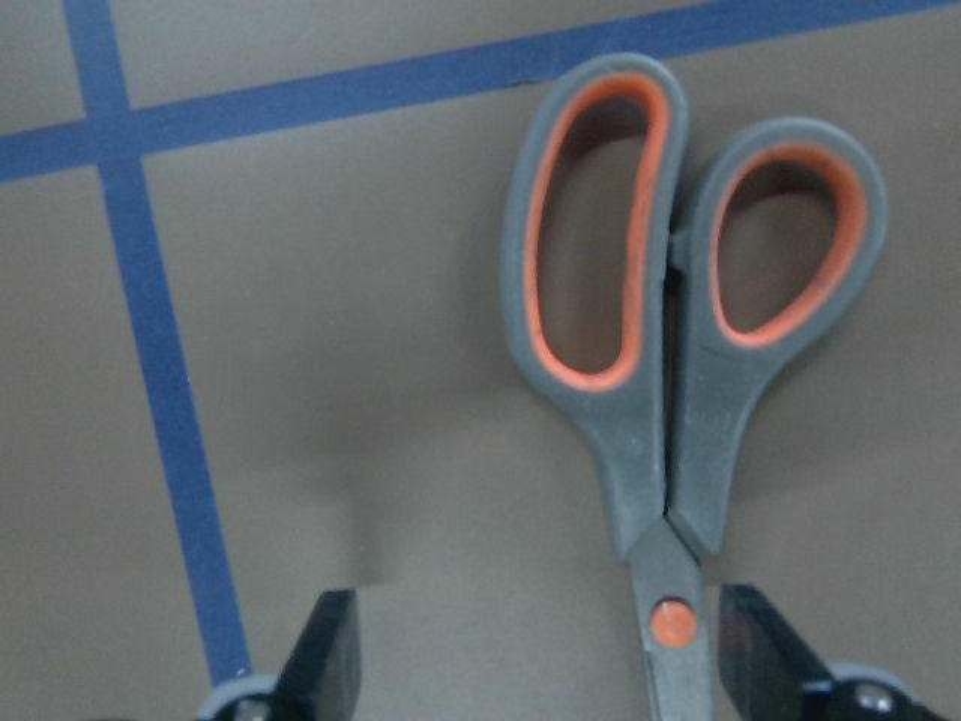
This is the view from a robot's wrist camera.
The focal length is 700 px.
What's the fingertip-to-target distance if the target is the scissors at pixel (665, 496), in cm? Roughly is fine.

I estimate 4 centimetres.

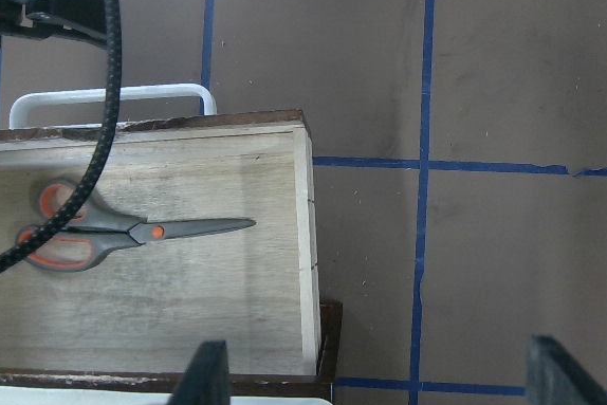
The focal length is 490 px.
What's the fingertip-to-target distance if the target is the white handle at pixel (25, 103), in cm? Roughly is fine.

I estimate 37 centimetres.

